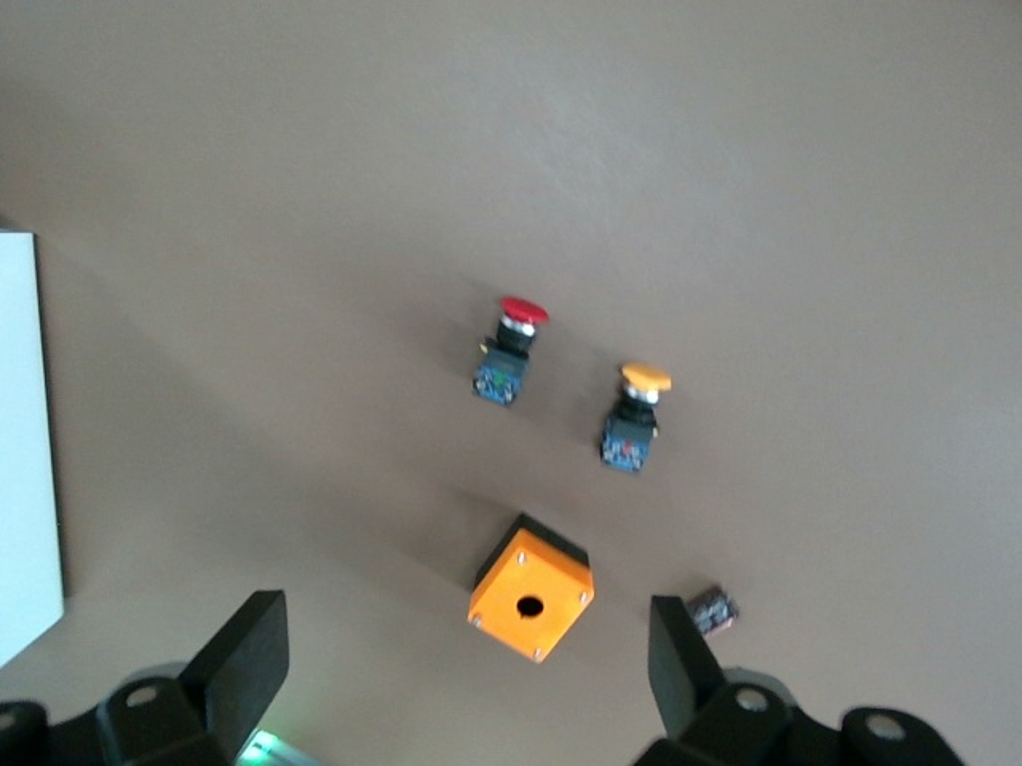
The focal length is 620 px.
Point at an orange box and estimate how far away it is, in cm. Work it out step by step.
Pixel: (532, 588)
Edges: (499, 640), (566, 540)
Size in pixels = √((566 - 499)² + (640 - 540)²) = 120 px
True size ≈ 9.6 cm
Depth = focal length × true size / size in pixels = 620 × 9.6 / 120 = 49.6 cm
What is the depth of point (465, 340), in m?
0.491
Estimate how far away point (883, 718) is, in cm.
9.5
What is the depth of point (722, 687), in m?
0.113
